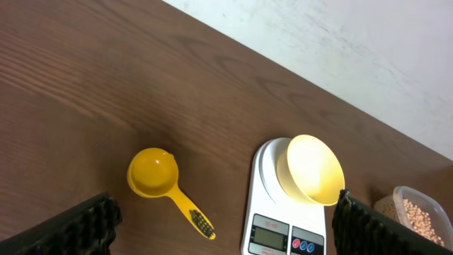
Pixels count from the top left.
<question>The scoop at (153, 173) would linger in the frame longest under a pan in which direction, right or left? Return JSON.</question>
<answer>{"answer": "left"}</answer>
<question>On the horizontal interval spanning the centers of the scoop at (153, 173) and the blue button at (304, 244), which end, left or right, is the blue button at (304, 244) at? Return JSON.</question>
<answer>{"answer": "right"}</answer>
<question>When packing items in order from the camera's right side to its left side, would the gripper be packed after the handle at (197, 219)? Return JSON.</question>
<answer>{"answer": "no"}</answer>
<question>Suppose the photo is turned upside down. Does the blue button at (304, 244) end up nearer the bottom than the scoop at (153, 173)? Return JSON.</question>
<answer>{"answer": "no"}</answer>
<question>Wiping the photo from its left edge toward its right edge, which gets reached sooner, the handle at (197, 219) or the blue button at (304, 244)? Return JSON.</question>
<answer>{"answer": "the handle"}</answer>
